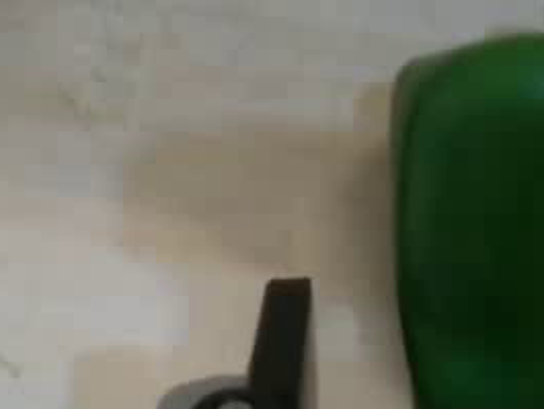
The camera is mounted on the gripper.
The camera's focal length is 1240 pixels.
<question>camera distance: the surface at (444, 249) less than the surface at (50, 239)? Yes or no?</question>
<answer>Yes.</answer>
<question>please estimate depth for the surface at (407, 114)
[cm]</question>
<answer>17.2</answer>
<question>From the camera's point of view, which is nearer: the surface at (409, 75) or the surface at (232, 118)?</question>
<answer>surface at (409, 75)</answer>
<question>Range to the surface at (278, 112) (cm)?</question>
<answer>22.6</answer>
